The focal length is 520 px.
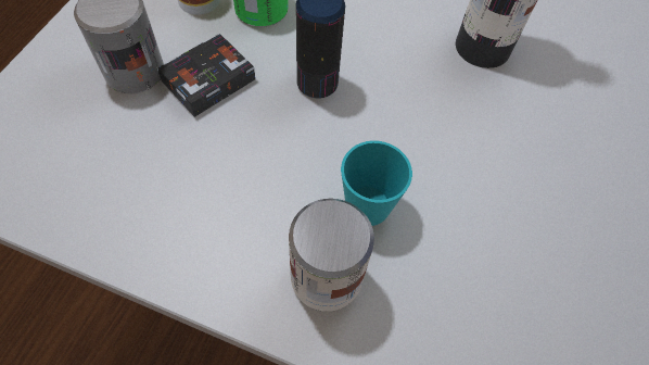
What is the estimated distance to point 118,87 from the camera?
0.64 meters

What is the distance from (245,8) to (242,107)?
141mm

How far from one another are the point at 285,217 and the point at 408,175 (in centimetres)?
14.5

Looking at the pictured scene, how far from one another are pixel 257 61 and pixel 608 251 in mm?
475

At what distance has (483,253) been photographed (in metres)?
0.56

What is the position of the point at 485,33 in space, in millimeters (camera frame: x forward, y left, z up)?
(644, -201, 185)

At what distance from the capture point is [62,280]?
1290mm

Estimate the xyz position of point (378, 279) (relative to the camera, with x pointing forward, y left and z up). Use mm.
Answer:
(544, -56, -101)

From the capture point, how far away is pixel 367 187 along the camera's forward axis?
1.944 feet

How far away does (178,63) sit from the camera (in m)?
0.64

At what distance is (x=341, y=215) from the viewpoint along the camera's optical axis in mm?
457

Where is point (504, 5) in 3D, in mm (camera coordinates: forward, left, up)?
(602, -209, 205)

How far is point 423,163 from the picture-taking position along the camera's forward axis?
2.020 ft

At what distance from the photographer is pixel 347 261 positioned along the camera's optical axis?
436mm

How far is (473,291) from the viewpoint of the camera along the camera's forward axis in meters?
0.54

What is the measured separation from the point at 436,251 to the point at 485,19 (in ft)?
0.95
